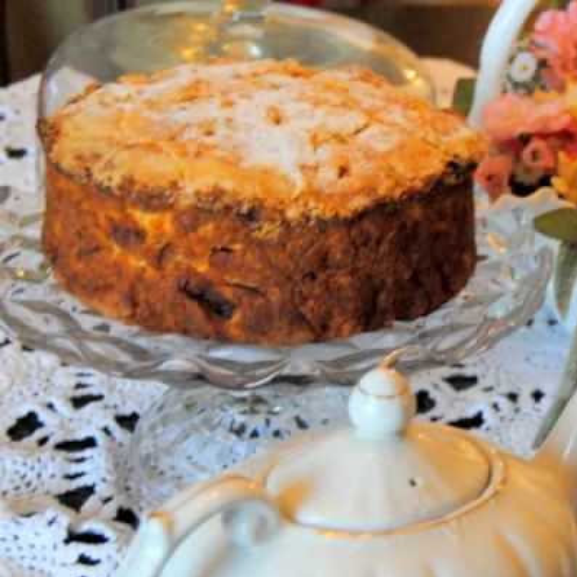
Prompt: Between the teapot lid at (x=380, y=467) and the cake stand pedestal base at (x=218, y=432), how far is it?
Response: 26 centimetres

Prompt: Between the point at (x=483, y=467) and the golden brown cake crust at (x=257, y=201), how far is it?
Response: 16 centimetres

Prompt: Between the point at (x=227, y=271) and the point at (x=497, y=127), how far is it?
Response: 21 centimetres

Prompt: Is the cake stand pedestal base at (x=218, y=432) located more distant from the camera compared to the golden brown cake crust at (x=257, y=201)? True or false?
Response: true

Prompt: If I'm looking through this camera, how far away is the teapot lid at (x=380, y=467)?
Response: 55 centimetres

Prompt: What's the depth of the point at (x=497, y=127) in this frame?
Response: 83 centimetres

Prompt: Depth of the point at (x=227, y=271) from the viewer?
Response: 67 centimetres

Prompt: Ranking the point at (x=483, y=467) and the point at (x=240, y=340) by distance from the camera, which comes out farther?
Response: the point at (x=240, y=340)

